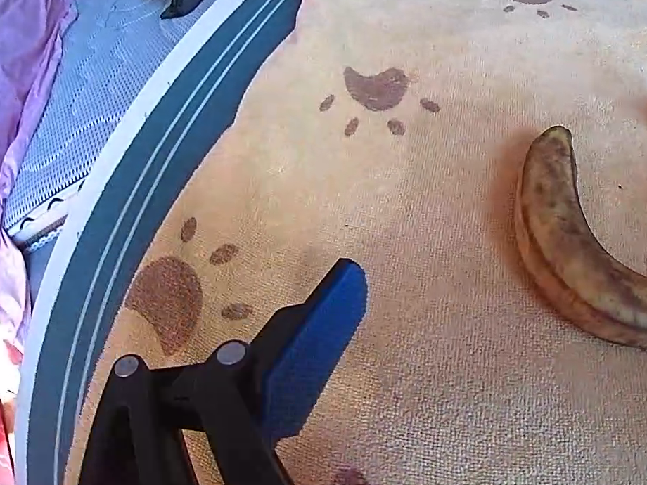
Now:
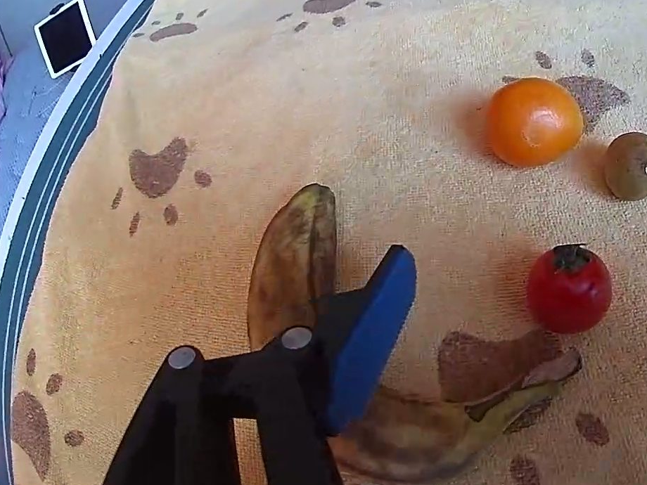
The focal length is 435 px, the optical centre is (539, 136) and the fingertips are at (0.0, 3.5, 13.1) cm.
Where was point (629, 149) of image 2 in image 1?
out of view
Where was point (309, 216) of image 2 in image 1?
[566, 145]
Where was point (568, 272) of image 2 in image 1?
out of view
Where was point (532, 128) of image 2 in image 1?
out of view
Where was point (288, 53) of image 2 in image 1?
[501, 27]
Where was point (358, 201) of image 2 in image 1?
[580, 148]
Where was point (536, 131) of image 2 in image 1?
out of view
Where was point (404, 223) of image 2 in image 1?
[616, 169]
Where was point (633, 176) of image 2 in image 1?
out of view
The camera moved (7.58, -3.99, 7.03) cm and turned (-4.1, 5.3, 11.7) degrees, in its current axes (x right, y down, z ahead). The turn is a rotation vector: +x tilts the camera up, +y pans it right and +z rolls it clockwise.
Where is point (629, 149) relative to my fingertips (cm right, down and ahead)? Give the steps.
Same point in image 1: out of view, so can't triangulate
Depth ~ 17.4 cm
Right of the camera = (x - centre x) * depth / focal length = (629 - 539) * 17.4 / 435 = 3.6 cm
Down from the camera = (y - centre y) * depth / focal length = (149 - 136) * 17.4 / 435 = 0.5 cm
From the fingertips = (right, down, depth) - fingertips = (3.6, 0.5, 17.4) - (0.0, 3.5, 13.1) = (3.6, -3.0, 4.3) cm
Between the fingers? no
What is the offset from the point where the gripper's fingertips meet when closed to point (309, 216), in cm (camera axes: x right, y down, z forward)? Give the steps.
Same point in image 1: (566, 145)
Lens distortion: too large to triangulate
Depth ~ 13.9 cm
Right of the camera ~ -8.3 cm
Down from the camera ~ 2.9 cm
From the fingertips = (right, down, depth) - fingertips = (-8.3, 2.9, 13.9) - (0.0, 3.5, 13.1) = (-8.3, -0.6, 0.8) cm
Between the fingers? no
